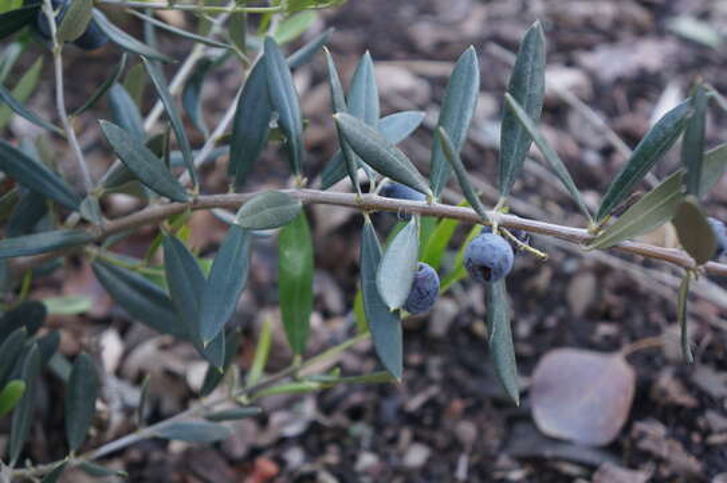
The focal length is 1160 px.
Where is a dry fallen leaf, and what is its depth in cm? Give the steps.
Pixel: (582, 395)
Edges: (530, 395), (632, 395)
Size in the image = 632 - 530 = 102 px
True size ≈ 3.9 cm
Distance from the camera = focal length · true size / size in the image = 1160 · 3.9 / 102 = 44.4 cm
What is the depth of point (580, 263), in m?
0.520
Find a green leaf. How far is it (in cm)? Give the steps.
Pixel: (526, 98)
Edges: (505, 197), (538, 22)
Size in the image = √((538 - 505)² + (197 - 22)²) = 178 px
True size ≈ 4.7 cm
Distance from the camera = focal length · true size / size in the image = 1160 · 4.7 / 178 = 30.6 cm
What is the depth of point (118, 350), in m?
0.494
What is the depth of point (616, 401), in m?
0.440
